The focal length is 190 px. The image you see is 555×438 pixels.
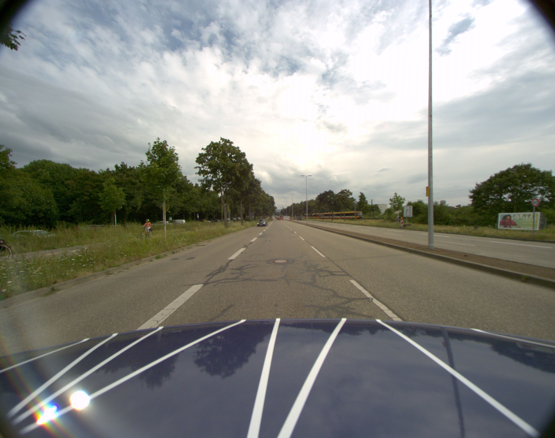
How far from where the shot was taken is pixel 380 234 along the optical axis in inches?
775

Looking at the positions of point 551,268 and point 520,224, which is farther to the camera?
point 520,224

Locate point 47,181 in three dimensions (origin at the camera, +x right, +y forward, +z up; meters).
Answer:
(-73.29, 61.74, 12.55)

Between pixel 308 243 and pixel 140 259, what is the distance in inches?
375

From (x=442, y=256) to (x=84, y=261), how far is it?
1318 cm

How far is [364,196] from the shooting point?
42.2 meters

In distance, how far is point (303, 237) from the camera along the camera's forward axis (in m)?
17.6

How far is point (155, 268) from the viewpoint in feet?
23.2

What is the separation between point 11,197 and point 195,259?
87.1 ft

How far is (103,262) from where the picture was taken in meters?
6.47

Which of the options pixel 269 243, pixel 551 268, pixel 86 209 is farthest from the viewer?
pixel 86 209

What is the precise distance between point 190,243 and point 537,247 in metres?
21.2

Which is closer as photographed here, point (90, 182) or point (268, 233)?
point (268, 233)

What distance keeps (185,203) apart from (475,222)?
6573 centimetres

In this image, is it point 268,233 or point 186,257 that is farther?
point 268,233

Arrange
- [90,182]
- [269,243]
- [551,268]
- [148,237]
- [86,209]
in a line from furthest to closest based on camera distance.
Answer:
[86,209] > [90,182] > [269,243] > [148,237] > [551,268]

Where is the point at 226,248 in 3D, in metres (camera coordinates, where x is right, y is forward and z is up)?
(-3.09, 11.58, -1.61)

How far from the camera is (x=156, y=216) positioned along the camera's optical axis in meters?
54.5

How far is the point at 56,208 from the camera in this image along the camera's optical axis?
26316 millimetres

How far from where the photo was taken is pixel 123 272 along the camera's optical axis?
6.55m

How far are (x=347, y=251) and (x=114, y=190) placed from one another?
2201 cm

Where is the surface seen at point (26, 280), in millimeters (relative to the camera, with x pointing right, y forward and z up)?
(-5687, 4404, -1351)

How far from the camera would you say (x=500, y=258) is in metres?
8.06
